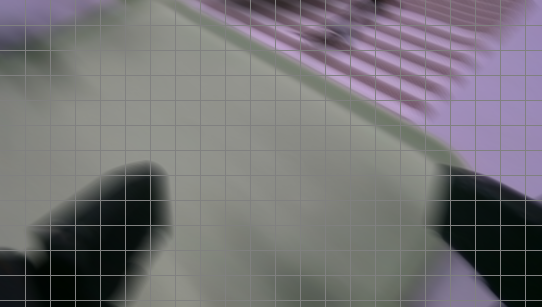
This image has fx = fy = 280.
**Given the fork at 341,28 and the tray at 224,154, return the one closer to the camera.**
the tray

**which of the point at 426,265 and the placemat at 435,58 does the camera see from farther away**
the placemat at 435,58

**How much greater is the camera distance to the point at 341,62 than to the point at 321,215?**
8 centimetres

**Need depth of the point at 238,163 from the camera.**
18 centimetres

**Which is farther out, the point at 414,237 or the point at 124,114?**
the point at 124,114

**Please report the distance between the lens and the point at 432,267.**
14 centimetres

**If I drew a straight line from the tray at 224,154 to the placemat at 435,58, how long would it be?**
19 centimetres

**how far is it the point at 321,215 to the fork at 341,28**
19 centimetres

